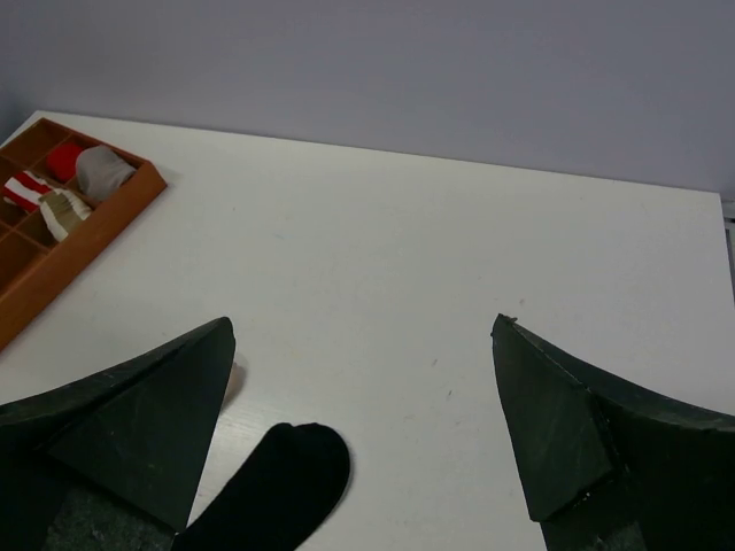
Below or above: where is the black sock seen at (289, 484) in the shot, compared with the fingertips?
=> In the shot, the black sock seen at (289, 484) is below the fingertips.
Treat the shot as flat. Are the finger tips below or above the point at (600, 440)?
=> The finger tips appear above the point at (600, 440) in the shot.
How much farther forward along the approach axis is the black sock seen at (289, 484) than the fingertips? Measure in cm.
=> About 3.4 cm, forward only.
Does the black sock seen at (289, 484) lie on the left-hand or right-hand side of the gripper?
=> The black sock seen at (289, 484)? left.
